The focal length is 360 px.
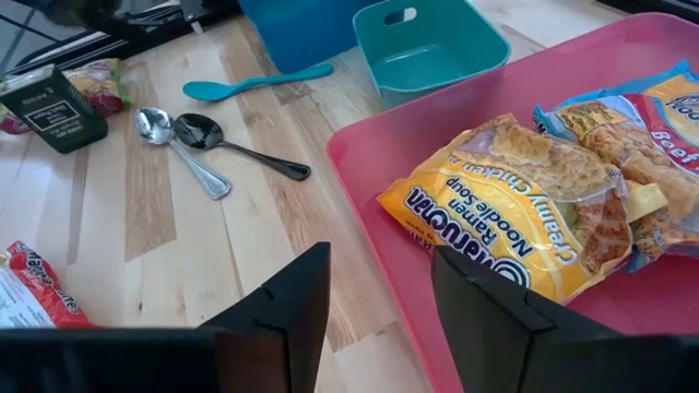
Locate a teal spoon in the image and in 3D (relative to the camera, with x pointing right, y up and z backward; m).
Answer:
(257,80), at (-0.107, 0.137, -0.412)

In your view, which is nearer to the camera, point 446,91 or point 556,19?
point 446,91

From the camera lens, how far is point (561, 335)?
5.6 cm

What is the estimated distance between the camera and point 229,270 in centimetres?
26.9

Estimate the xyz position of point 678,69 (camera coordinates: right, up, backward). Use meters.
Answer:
(0.223, 0.087, -0.239)

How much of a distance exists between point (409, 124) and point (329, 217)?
93 millimetres

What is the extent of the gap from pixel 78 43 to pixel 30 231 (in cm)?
37.7

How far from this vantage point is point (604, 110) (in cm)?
21.8

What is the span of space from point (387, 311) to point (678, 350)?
0.199 m

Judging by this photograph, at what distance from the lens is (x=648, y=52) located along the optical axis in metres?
0.254

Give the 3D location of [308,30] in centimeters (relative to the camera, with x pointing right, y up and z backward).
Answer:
(-4.5, 18.6, -39.1)

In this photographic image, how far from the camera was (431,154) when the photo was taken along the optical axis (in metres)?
0.270

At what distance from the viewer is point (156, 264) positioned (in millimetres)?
286

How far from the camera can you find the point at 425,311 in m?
0.218

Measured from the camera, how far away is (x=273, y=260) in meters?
0.267

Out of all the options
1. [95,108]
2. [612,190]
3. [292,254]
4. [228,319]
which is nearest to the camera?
[228,319]

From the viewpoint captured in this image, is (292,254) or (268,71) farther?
(268,71)

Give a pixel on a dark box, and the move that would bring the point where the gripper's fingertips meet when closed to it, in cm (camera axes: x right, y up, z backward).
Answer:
(54, 104), offset (-32.7, 11.9, -26.9)

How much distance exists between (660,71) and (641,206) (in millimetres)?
142
